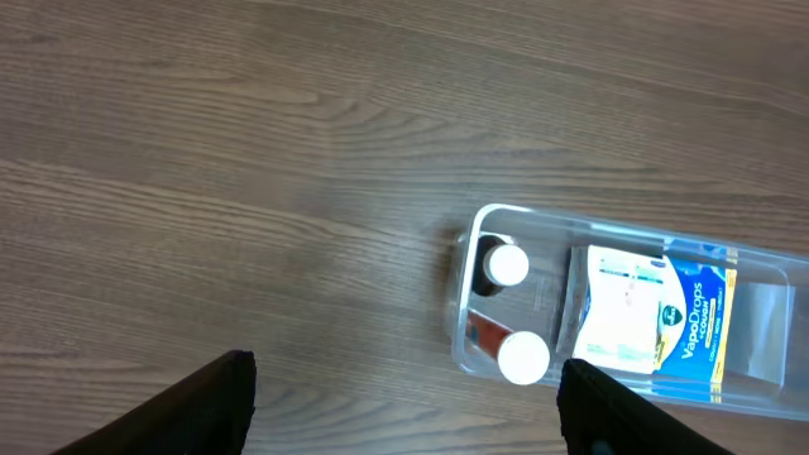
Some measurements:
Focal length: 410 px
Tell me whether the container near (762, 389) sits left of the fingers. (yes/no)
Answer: No.
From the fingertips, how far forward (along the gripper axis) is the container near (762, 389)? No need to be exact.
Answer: Around 20 cm.
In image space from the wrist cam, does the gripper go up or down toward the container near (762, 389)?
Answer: Down.
